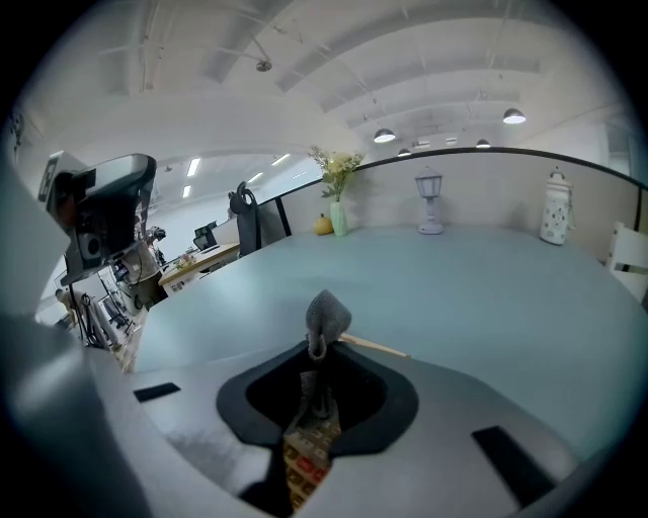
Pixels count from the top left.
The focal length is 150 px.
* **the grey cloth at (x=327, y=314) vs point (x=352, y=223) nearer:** The grey cloth at (x=327, y=314)
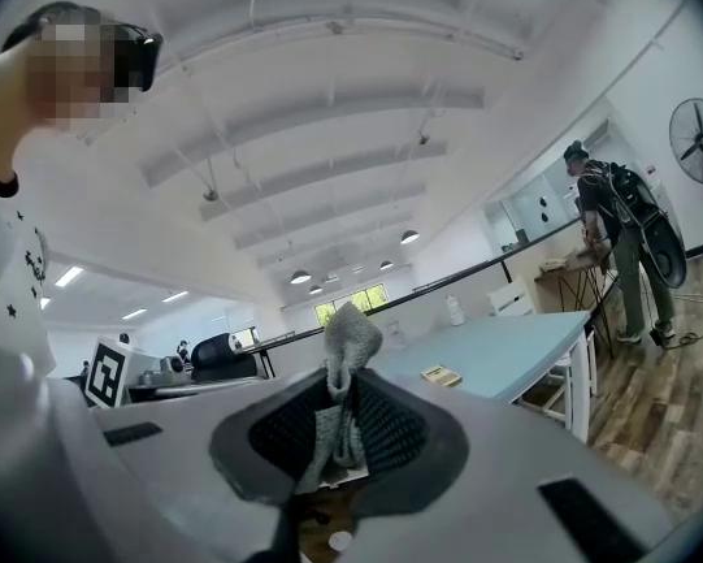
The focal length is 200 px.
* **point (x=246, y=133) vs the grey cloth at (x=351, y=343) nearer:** The grey cloth at (x=351, y=343)
